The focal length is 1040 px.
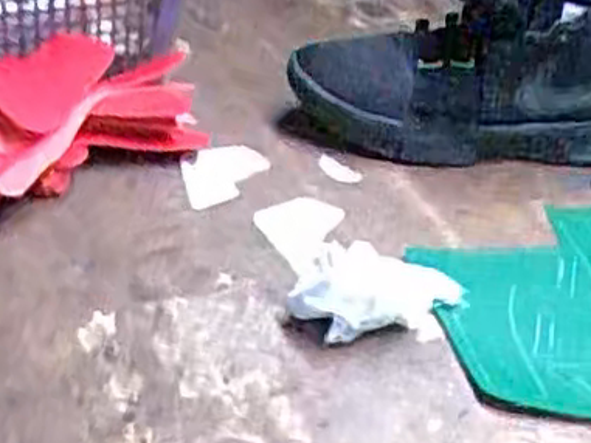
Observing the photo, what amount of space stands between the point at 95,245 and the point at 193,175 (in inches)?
4.09

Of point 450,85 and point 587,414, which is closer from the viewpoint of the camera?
point 587,414

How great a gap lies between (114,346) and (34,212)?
0.141 m

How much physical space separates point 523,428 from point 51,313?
267 millimetres

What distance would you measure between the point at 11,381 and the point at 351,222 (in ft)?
0.822

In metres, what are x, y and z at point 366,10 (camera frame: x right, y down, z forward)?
(0.074, -0.219, 1.072)

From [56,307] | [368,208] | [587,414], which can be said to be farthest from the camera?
[368,208]

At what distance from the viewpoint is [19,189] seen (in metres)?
0.637

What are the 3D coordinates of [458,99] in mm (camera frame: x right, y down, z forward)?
(118, -88, 750)

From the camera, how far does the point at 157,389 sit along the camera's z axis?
53.3 cm

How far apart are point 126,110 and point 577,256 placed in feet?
1.036

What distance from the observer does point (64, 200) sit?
0.678 m

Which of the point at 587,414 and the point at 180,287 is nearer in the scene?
the point at 587,414

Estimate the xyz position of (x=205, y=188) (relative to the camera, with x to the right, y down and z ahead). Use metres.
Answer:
(-0.062, -0.023, 0.708)

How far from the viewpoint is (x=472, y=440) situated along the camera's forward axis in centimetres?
51.2

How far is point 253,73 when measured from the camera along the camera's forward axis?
92.4 centimetres

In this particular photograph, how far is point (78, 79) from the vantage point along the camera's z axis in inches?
28.09

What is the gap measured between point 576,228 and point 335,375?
0.230 metres

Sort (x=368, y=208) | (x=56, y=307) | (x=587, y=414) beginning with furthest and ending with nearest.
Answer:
(x=368, y=208) → (x=56, y=307) → (x=587, y=414)

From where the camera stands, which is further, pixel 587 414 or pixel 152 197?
pixel 152 197

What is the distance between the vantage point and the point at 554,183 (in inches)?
29.66

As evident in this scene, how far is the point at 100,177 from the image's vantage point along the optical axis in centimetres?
70.3

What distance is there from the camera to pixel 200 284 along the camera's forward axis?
61.9cm
